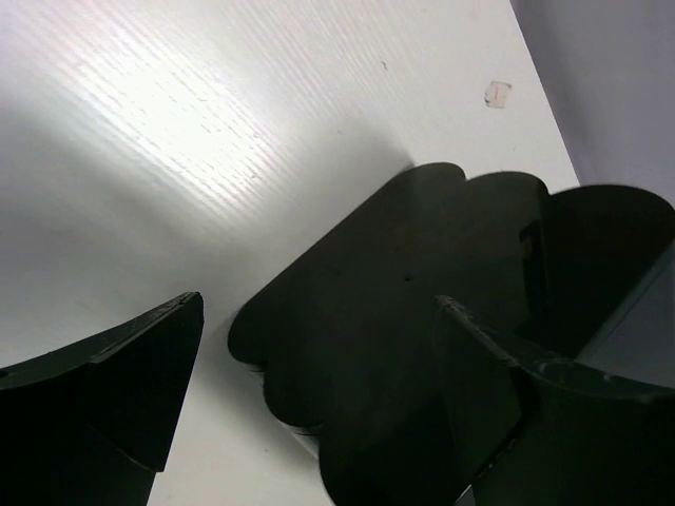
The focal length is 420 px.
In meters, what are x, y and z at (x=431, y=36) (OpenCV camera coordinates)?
(0.075, -0.161, 0.300)

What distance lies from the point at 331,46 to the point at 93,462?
0.839 feet

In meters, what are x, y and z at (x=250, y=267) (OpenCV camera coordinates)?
(-0.053, 0.007, 0.276)

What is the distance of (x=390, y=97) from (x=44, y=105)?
0.690 feet

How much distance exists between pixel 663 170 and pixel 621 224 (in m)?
0.297

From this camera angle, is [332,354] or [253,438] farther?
[253,438]

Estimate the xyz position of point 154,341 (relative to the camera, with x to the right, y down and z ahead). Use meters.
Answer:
(-0.047, 0.022, 0.110)

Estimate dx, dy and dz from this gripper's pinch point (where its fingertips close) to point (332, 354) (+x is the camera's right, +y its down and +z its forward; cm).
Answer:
(0.7, 3.1, 5.3)

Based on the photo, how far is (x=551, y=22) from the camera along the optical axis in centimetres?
34.0

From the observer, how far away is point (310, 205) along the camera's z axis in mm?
286

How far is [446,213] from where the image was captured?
0.800 feet

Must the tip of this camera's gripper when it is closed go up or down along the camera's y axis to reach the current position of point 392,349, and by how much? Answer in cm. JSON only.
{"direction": "down", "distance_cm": 2.5}

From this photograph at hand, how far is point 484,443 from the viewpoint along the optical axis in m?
0.097

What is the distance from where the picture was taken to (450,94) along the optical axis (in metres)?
0.324

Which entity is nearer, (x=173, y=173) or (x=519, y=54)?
(x=173, y=173)

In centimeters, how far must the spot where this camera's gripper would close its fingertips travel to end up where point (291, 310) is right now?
10.0

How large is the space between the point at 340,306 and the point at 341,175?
0.107 meters

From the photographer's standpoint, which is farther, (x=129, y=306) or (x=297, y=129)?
(x=297, y=129)

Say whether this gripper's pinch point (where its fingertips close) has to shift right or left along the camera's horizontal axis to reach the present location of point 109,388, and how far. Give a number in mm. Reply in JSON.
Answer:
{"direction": "left", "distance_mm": 42}

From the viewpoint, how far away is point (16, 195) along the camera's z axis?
20.0 cm

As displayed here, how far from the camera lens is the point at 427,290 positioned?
8.00 inches

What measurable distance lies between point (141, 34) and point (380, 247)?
17.1cm

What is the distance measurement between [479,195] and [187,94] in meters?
0.175

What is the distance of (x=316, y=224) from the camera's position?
0.960 feet

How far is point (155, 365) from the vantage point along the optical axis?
0.364 ft

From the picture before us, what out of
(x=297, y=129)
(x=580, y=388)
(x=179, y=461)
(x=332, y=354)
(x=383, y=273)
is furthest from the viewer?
(x=179, y=461)

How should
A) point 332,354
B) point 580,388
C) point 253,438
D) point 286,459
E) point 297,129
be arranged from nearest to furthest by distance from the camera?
point 580,388 < point 332,354 < point 297,129 < point 253,438 < point 286,459
